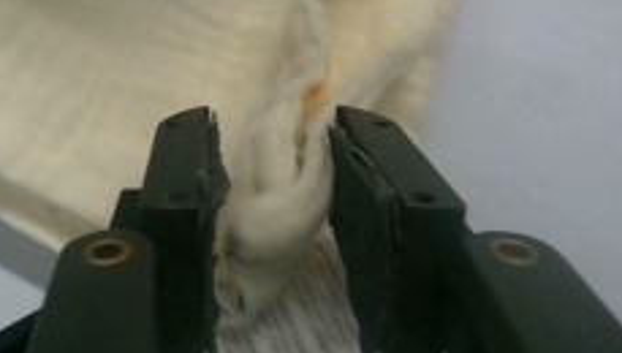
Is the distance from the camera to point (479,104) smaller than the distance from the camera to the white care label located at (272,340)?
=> no
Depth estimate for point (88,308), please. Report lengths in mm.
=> 60 millimeters
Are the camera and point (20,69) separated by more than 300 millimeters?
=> no
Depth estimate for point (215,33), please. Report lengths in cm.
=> 15.0 centimeters
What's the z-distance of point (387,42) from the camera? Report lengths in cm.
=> 14.1 centimeters
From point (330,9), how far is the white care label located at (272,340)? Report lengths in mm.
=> 88 millimeters
